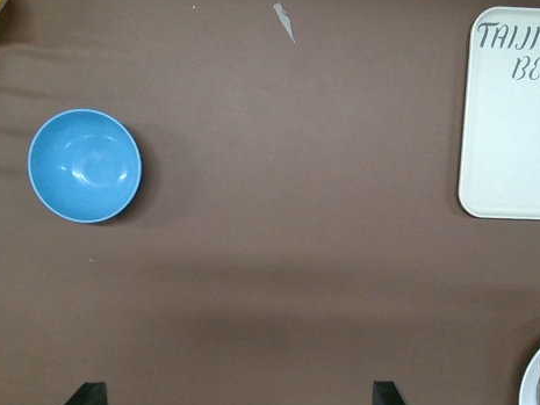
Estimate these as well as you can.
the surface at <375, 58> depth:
58 cm
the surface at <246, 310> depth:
60 cm
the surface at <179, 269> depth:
59 cm
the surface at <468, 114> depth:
58 cm
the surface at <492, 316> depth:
60 cm
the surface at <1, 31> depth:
57 cm
